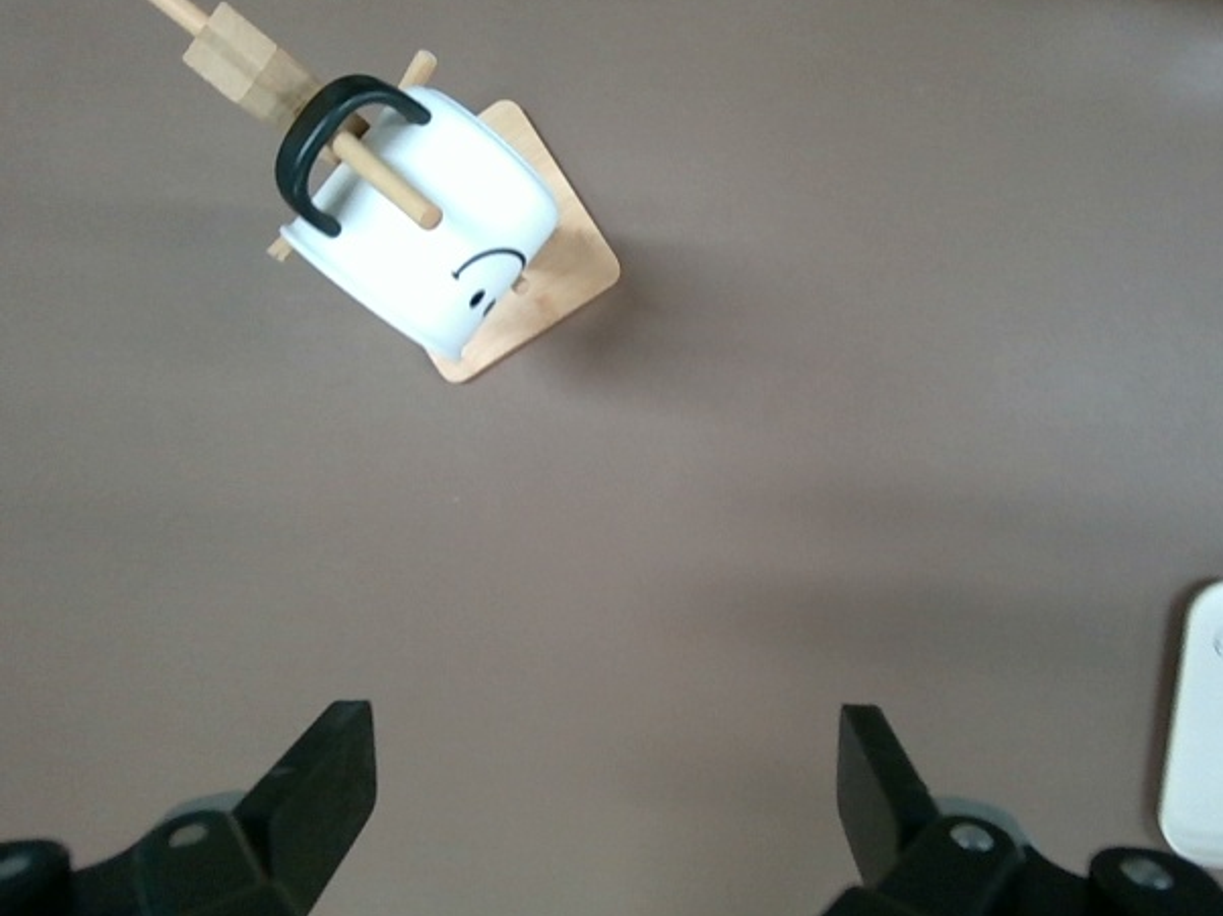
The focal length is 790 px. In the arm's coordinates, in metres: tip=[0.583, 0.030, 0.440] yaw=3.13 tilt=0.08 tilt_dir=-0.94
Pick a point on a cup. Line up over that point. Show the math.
Cup: pixel (431, 283)
Going straight down, the gripper lands at: (672, 514)
Offset right in the image ≈ -0.088 m
Offset up in the image ≈ 0.128 m
Image right, in the arm's axes = (cos(yaw), sin(yaw)) = (cos(3.13), sin(3.13)) = (-1.000, 0.012)
Image up, in the arm's axes = (-sin(yaw), cos(yaw)) = (-0.012, -1.000)
Move = offset right × image right + offset up × image up = -0.088 × (-1.000, 0.012) + 0.128 × (-0.012, -1.000) = (0.086, -0.129) m
Goal = tip + move = (0.583, 0.030) + (0.086, -0.129) = (0.669, -0.099) m
Distance to move = √(0.086² + (-0.129)²) = 0.155 m
Already lined up (within 0.02 m)? 0.155 ≥ 0.02, so no
